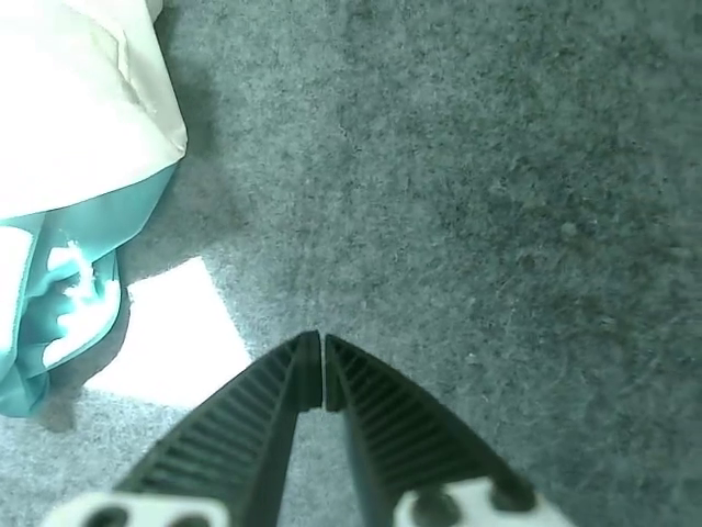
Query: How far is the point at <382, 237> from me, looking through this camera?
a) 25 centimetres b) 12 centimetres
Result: a
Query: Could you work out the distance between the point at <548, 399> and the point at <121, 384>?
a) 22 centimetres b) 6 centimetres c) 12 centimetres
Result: a
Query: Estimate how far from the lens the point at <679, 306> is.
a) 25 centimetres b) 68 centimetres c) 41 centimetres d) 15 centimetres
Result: a
